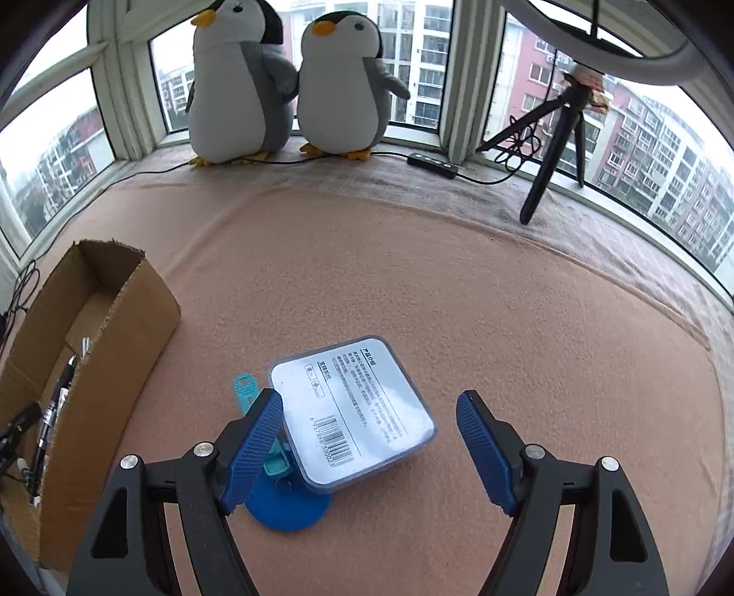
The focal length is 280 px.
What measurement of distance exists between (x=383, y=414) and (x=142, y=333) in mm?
161

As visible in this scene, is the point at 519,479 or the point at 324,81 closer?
the point at 519,479

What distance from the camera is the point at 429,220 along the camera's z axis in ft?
0.86

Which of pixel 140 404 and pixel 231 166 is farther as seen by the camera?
pixel 231 166

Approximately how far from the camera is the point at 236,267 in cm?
22.0

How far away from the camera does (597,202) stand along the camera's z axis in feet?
1.04

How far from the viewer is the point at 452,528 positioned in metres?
0.12

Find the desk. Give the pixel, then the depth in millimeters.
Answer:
(459, 298), 207 millimeters

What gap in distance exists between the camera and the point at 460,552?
109 millimetres

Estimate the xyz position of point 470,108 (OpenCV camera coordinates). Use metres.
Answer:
(0.134, -0.275, 0.279)

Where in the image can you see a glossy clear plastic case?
[351,413]

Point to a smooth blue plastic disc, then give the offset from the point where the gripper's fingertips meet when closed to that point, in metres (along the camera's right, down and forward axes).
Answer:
(289, 511), offset (-0.040, 0.060, -0.017)

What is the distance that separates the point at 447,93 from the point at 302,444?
0.44 metres

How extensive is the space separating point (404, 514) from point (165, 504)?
146 mm

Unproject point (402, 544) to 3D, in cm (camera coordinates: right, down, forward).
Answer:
(1.8, 12.0, 11.4)

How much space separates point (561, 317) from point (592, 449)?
114 mm

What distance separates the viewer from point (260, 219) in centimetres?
25.8

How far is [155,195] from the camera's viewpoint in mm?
310

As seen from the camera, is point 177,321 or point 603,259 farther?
point 603,259

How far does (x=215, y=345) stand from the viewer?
7.00 inches
